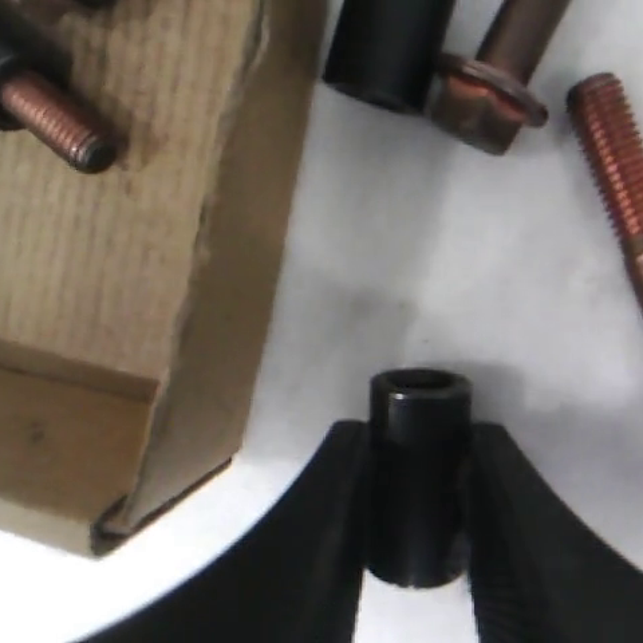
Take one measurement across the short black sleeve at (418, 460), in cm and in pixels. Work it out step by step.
True size ~ 3.6 cm
Edges: (414, 587), (422, 369)
Apparent size = sqrt((422 - 414)**2 + (587 - 369)**2) = 218 px
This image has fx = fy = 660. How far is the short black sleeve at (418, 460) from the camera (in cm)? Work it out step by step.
Depth = focal length * true size / apparent size = 660 * 3.6 / 218 = 10.9 cm
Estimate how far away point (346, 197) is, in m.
0.128
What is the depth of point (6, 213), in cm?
14.3
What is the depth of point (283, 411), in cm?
13.6
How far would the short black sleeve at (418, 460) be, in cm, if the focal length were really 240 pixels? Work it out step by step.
Depth = focal length * true size / apparent size = 240 * 3.6 / 218 = 4.0 cm
